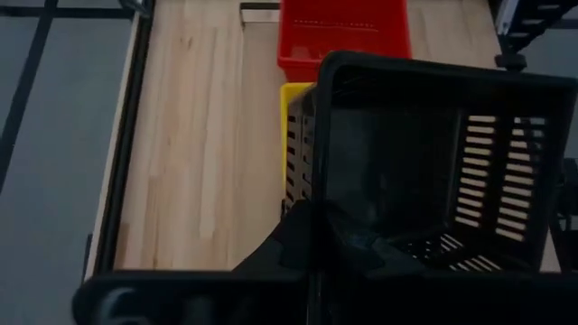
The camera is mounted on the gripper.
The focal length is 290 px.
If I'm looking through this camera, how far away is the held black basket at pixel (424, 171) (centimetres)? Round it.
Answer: 20 cm
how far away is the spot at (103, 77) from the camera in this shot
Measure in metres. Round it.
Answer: 1.49 m
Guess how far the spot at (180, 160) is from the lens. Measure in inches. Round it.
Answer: 20 in
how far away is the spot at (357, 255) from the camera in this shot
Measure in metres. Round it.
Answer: 0.07 m
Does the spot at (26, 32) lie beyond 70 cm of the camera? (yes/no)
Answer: Yes
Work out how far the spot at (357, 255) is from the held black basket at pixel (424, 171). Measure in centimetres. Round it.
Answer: 15 cm
